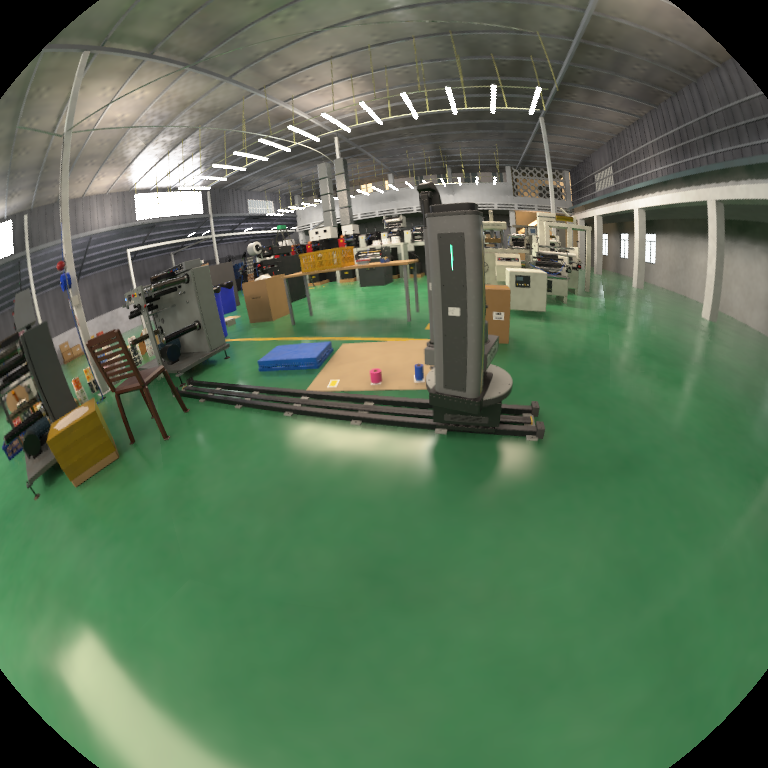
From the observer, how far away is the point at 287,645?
0.545 meters

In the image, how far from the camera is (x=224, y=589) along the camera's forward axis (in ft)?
2.282

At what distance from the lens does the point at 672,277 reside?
656.2 centimetres

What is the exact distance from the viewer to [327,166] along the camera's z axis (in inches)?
295.67

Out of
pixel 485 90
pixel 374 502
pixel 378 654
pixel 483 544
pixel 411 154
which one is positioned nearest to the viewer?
pixel 378 654

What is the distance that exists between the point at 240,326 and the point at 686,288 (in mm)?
13628

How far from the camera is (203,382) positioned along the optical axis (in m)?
2.267

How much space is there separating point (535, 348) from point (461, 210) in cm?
182.0

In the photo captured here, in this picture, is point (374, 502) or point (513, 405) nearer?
point (374, 502)

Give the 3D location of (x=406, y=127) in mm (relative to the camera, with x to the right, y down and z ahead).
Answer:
(786, -8961, 7240)

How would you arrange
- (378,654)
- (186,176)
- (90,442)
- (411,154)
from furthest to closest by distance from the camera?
(411,154), (186,176), (90,442), (378,654)

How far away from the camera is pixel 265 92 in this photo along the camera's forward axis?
3.609m

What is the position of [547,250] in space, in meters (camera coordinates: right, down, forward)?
(3.458, -2.823, 4.967)

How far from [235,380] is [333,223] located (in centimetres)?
807.2

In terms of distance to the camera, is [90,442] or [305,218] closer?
[90,442]

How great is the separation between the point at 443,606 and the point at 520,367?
176.9 cm

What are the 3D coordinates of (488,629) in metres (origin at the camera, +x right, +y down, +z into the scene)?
(0.288, 0.676, 0.553)

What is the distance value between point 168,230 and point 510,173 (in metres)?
17.099

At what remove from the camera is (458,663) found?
478 millimetres

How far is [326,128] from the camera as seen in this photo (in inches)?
255.66

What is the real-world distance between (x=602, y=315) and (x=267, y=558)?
15.185 feet

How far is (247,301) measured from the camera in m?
4.440

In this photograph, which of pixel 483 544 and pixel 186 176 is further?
pixel 186 176
